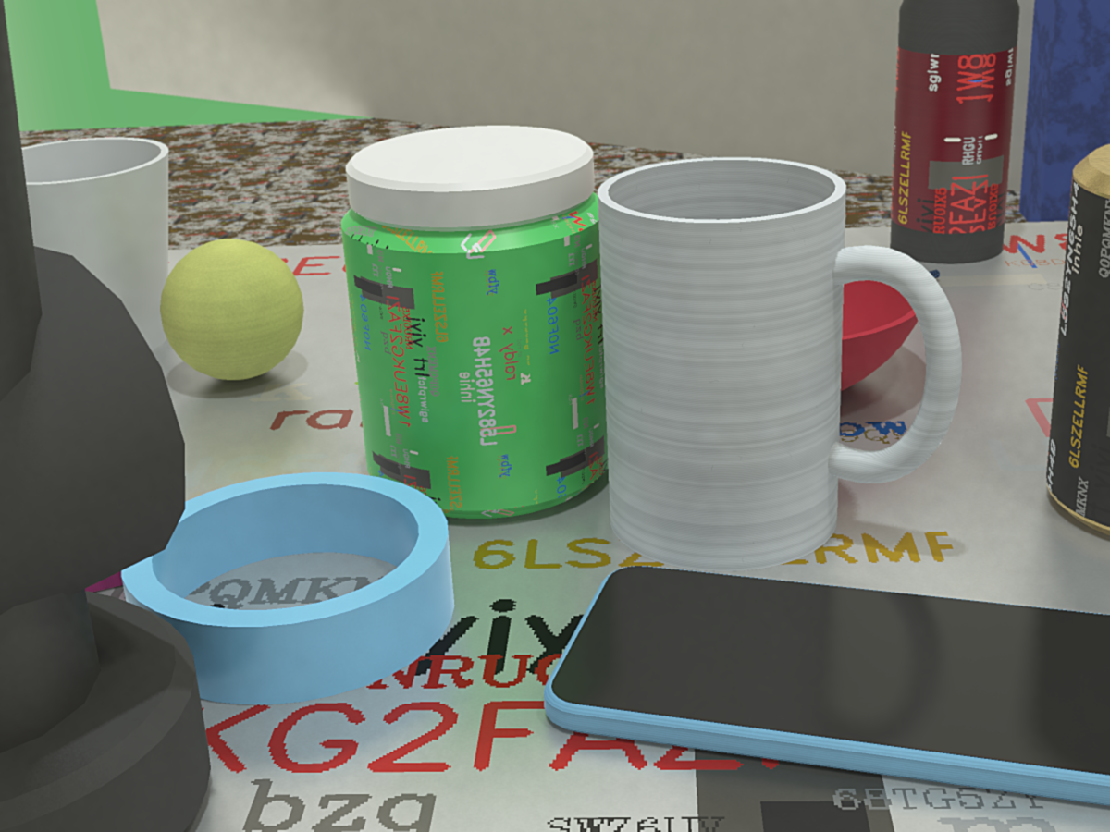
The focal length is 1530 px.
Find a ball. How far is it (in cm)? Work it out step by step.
Pixel: (231, 309)
Endpoints: (165, 335), (297, 284)
Apparent size = sqrt((297 - 165)^2 + (335 - 284)^2) = 142 px
Physical size ≈ 5.5 cm
Distance = focal length * physical size / apparent size = 1530 * 5.5 / 142 = 59.3 cm
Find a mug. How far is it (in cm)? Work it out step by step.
Pixel: (744, 360)
Endpoints: (775, 160), (790, 560)
Apparent size = sqrt((790 - 775)^2 + (560 - 160)^2) = 400 px
Physical size ≈ 12.4 cm
Distance = focal length * physical size / apparent size = 1530 * 12.4 / 400 = 47.4 cm
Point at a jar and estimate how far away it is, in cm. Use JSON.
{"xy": [478, 316], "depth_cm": 46.6}
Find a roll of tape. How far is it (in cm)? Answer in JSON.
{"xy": [313, 633], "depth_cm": 40.0}
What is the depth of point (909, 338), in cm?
63.0
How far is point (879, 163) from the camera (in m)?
4.047
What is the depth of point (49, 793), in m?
0.320
